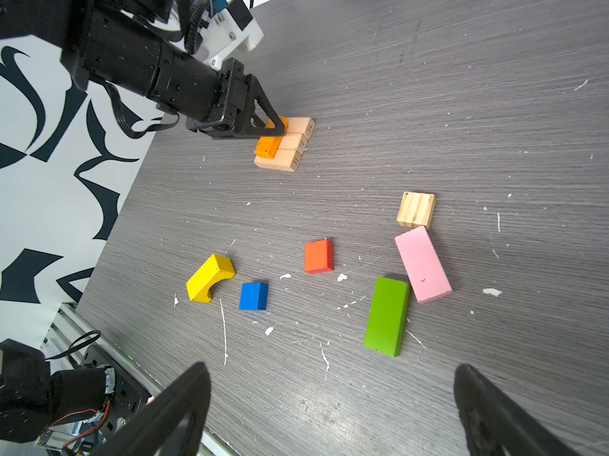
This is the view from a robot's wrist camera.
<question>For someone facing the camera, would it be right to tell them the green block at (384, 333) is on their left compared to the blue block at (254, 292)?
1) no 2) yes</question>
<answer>2)</answer>
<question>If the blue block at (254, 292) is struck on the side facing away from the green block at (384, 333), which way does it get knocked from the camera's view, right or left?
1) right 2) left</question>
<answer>1)</answer>
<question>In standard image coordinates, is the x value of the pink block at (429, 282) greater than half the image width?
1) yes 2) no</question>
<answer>1)</answer>
